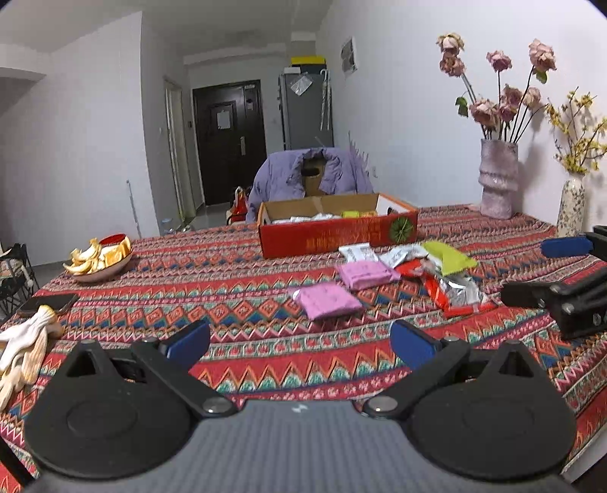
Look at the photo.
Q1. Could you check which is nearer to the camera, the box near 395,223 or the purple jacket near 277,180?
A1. box

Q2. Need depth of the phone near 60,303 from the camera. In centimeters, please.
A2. 39.6

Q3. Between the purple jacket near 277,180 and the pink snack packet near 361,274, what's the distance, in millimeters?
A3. 1036

